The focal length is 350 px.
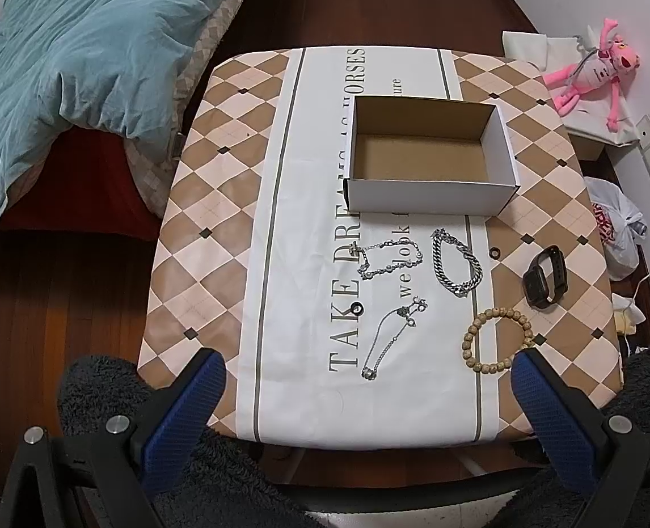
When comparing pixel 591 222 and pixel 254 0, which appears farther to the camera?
pixel 254 0

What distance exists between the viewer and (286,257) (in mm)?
386

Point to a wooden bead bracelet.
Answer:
(497,343)

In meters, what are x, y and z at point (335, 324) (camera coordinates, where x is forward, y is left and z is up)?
(0.356, -0.010, -0.063)

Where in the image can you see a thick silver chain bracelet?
(458, 264)

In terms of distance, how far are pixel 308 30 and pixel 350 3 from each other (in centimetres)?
29.5

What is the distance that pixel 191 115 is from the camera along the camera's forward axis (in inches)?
24.35

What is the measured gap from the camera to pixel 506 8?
118.3 centimetres

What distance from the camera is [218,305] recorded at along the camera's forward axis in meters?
0.375

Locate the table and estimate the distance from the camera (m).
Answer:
[228,181], 0.426 m

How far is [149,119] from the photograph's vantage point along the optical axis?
0.436 m

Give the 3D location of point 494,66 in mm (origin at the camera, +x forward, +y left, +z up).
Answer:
(463, -276, 331)

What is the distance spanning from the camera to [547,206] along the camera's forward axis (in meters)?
0.372

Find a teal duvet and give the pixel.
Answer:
(80, 34)

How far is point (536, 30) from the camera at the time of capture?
3.336ft

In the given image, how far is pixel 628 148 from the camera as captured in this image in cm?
67.6

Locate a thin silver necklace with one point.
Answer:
(392, 334)

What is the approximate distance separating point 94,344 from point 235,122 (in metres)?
0.796

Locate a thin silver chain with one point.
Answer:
(389, 261)

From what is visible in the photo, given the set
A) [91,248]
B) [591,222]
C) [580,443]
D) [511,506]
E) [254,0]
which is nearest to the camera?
[580,443]

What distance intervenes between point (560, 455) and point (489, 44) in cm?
153.4

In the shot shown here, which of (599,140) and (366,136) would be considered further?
(599,140)
